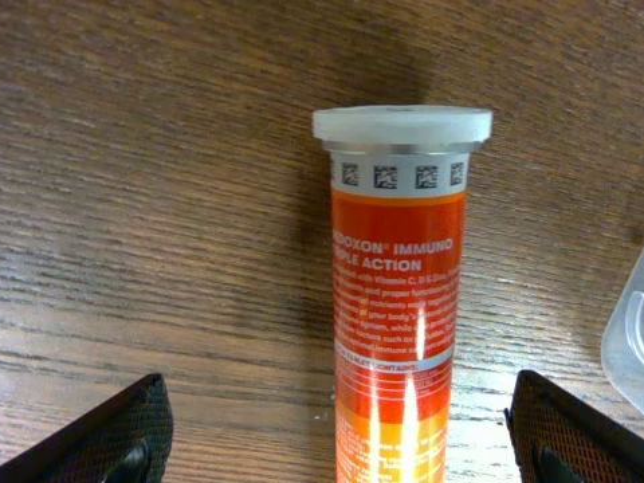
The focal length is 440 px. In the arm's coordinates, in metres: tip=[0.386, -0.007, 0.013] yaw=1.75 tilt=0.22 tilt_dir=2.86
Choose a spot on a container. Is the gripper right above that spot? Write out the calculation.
Container: pixel (401, 146)
Where the gripper would land: (337, 391)
Gap right in the image ≈ 0.010 m
Gap up in the image ≈ 0.054 m
Image right, in the arm's axes = (cos(yaw), sin(yaw)) = (cos(1.75), sin(1.75)) = (-0.178, 0.984)
Image up, in the arm's axes = (-sin(yaw), cos(yaw)) = (-0.984, -0.178)
Move = gap right × image right + gap up × image up = 0.010 × (-0.178, 0.984) + 0.054 × (-0.984, -0.178) = (-0.055, 0.000) m
New position = tip + move = (0.386, -0.007) + (-0.055, 0.000) = (0.331, -0.007) m
Length of the move = √((-0.055)² + 0.000²) = 0.055 m
Lined up (within 0.02 m)? 0.055 ≥ 0.02, so no
